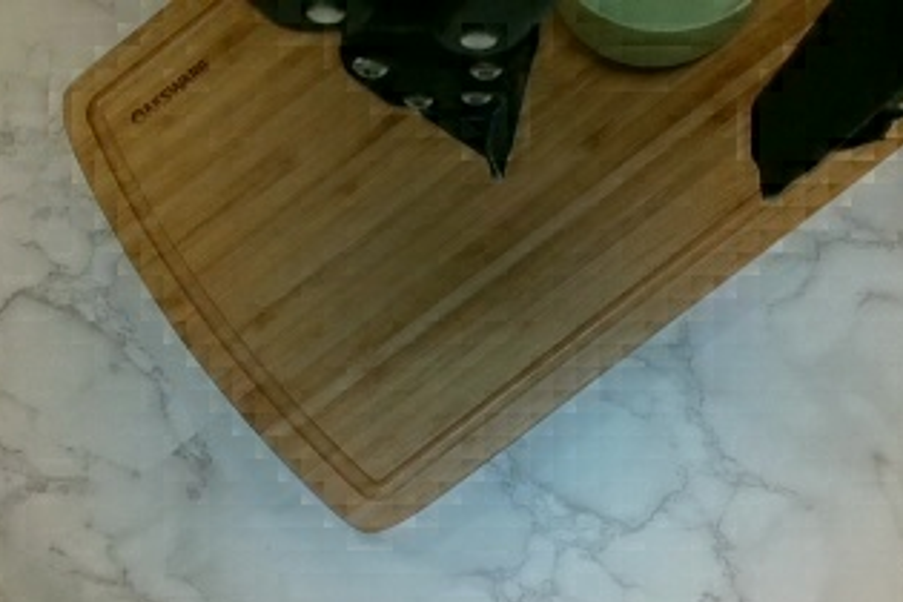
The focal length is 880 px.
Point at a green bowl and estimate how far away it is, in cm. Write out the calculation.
Position in the image: (640, 32)
Edges: (577, 34), (732, 34)
Apparent size = 732 - 577 = 155 px
Real size ≈ 7.3 cm
Depth = focal length * real size / apparent size = 880 * 7.3 / 155 = 41.4 cm
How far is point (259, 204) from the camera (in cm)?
45.8
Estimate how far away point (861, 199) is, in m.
0.447
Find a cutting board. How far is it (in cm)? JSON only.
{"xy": [402, 296], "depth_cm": 44.8}
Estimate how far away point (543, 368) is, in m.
0.439
